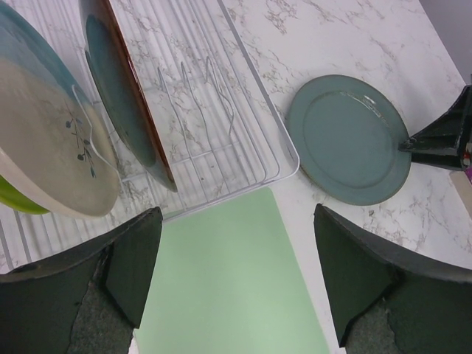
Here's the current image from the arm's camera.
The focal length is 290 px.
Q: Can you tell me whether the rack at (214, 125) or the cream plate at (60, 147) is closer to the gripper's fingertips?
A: cream plate
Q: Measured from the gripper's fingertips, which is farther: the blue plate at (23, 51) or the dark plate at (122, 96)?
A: blue plate
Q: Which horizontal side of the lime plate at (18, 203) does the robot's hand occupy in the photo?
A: right
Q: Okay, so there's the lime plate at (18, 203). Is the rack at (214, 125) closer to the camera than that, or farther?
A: farther
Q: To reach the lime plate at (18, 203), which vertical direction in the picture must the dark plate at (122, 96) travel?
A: down
